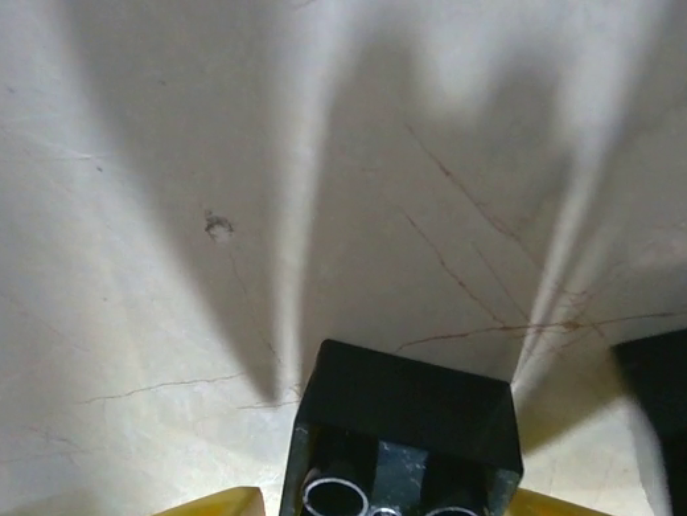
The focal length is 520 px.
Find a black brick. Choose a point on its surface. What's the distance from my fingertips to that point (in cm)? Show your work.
Where the fingertips would meet: at (374, 515), depth ≈ 9.3 cm
Black brick: at (398, 437), depth ≈ 7.1 cm
Forward = object depth − fingertip depth = 7.1 − 9.3 = -2.2 cm
Right of the fingertips ≈ 0.3 cm
Down from the fingertips ≈ -1.9 cm
Total distance = √(forward² + right² + down²) = √((-2.2)² + 0.3² + (-1.9)²) = 2.9 cm
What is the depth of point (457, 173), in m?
0.068
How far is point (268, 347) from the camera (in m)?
0.087
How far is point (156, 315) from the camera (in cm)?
8.6
